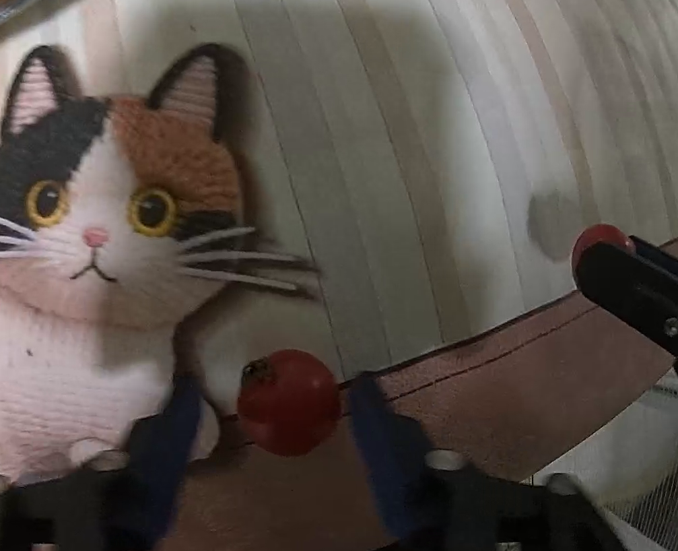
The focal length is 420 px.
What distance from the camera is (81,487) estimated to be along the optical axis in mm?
59

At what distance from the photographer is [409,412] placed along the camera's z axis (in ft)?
0.480

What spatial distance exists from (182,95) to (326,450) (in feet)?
0.440

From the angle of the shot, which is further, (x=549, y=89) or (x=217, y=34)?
(x=549, y=89)

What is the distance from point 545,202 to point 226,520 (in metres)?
0.179

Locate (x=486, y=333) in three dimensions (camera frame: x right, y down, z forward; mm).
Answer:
(58, 22, 152)

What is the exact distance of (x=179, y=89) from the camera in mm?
122

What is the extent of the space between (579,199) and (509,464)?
0.396ft

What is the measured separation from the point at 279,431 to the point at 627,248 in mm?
128

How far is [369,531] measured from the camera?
146 millimetres

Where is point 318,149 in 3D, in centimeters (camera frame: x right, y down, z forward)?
(-0.6, -4.2, 13.5)

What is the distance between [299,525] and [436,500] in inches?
3.45

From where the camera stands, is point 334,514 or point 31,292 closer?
point 31,292

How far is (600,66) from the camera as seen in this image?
0.168m

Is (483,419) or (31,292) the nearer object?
(31,292)

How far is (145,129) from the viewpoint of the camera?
0.120 m

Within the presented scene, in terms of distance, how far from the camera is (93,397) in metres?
0.119

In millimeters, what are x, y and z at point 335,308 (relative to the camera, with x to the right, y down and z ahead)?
(-1, 11, 138)

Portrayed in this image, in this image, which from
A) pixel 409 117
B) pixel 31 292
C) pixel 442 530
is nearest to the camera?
pixel 442 530

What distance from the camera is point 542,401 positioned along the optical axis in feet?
0.532

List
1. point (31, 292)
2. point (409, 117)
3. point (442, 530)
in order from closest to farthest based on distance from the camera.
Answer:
point (442, 530) → point (31, 292) → point (409, 117)

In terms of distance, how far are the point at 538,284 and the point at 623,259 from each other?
5.6 centimetres

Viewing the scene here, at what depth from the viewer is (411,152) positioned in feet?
0.467
